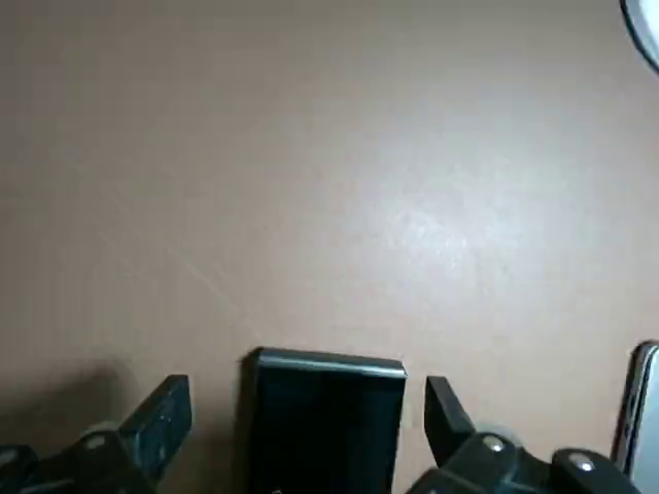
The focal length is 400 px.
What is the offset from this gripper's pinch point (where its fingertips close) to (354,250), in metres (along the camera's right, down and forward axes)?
(0.020, -0.052, 0.044)

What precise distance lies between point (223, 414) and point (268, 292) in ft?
0.219

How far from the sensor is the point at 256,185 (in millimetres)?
195

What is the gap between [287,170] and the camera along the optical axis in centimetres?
19.5

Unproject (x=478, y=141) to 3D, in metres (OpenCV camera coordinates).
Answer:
(0.073, -0.055, 0.198)

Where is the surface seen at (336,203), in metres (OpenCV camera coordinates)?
(0.002, -0.024, 0.198)

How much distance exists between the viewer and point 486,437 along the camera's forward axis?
9.7 centimetres

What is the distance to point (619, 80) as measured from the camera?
19.8 centimetres

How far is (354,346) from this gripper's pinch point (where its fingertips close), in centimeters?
5.1

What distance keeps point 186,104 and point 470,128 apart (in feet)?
0.455

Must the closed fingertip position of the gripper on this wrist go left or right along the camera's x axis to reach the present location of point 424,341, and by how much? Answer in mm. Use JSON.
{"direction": "right", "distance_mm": 56}

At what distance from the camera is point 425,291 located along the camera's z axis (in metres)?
0.202

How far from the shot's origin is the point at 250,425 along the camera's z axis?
0.203m

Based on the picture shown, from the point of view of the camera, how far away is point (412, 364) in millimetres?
204

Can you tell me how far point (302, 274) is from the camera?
19.9cm

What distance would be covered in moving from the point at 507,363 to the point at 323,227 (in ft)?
0.387

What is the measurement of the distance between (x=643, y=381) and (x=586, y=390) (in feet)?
0.099

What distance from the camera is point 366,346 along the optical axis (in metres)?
0.203

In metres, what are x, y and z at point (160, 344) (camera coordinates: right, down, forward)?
(-0.086, 0.046, 0.199)

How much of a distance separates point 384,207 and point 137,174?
0.122 m

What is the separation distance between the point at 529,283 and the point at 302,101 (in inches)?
5.77

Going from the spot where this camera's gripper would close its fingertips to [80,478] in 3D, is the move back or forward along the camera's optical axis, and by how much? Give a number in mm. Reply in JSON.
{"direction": "back", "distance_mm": 77}
